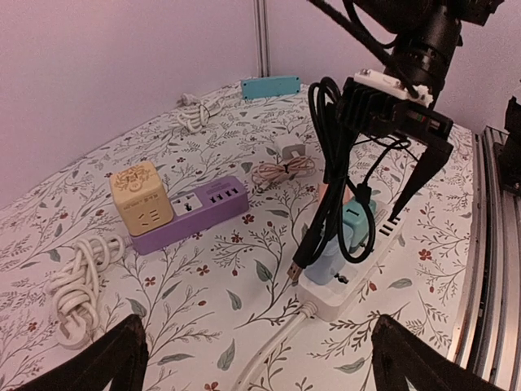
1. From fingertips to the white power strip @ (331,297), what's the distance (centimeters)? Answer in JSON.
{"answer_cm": 15.6}
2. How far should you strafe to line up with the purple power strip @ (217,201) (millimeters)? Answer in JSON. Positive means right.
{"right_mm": -51}
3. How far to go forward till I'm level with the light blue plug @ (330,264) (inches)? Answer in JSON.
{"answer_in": 4.9}
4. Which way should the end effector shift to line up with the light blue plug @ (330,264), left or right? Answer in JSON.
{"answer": "right"}
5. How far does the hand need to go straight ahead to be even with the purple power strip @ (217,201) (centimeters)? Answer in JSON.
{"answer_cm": 24.2}
